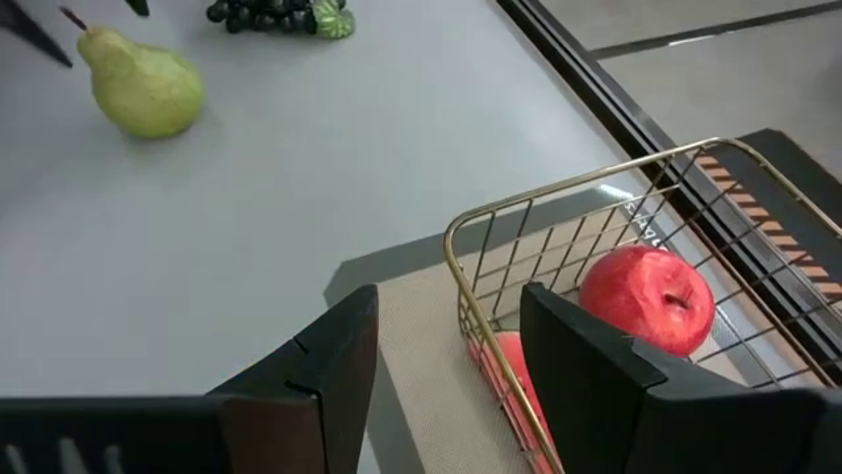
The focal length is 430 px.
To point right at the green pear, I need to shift 22.6 centimetres left and 5.4 centimetres up.
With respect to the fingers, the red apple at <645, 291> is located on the right.
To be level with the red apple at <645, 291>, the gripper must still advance 14.0 centimetres.
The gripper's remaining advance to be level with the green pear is 26.0 centimetres.
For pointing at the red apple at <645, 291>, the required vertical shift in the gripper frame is down.
